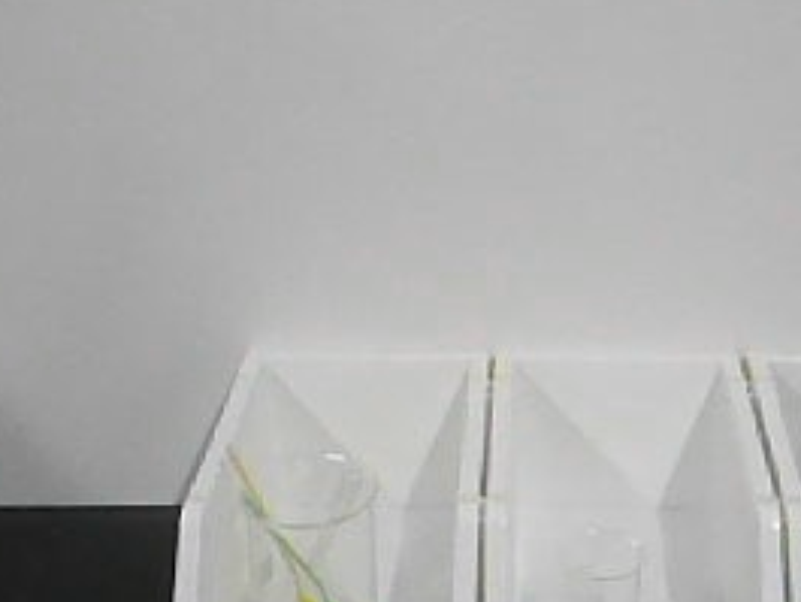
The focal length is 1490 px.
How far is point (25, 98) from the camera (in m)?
0.873
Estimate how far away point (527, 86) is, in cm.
87.0
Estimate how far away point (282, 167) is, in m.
0.888
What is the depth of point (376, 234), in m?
0.908
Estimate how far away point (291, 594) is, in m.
0.875
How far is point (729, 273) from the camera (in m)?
0.917
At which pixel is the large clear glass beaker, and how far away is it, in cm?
(306, 518), 96.0 cm
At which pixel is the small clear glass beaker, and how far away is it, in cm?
(599, 561), 90.4 cm
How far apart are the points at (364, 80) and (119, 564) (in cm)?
33.7
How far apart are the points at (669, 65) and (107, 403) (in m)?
0.414
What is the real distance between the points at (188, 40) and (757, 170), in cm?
34.1
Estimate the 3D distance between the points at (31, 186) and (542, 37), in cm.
32.0
